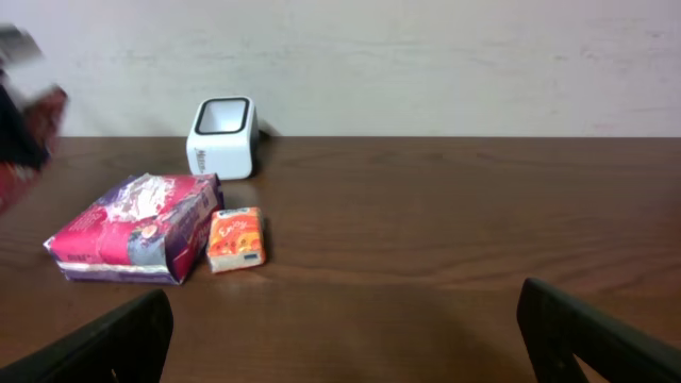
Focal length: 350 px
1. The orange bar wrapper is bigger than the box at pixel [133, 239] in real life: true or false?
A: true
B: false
B
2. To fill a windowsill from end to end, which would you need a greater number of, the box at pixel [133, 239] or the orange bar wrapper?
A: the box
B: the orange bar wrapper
B
